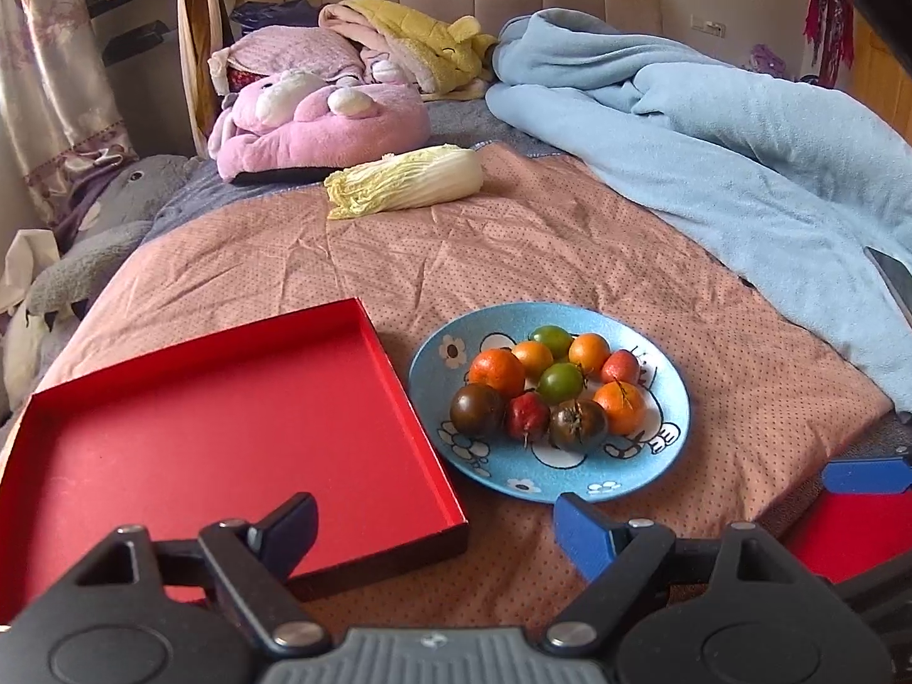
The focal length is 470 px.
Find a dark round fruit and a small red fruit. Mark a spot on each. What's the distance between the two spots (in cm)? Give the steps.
Dark round fruit: at (476, 406), depth ≈ 30.3 cm
Small red fruit: at (528, 415), depth ≈ 30.0 cm
Difference in the image plane ≈ 3.4 cm
Depth difference = 30.3 − 30.0 = 0.3 cm
Distance = √(difference in the image plane² + depth difference²) = √(3.4² + 0.3²) = 3.4 cm
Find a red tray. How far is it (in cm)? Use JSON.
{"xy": [190, 434], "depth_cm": 32.4}
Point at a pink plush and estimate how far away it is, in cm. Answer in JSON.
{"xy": [284, 123], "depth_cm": 65.1}
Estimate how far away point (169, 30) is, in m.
1.107
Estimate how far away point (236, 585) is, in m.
0.071
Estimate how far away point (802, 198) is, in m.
0.416
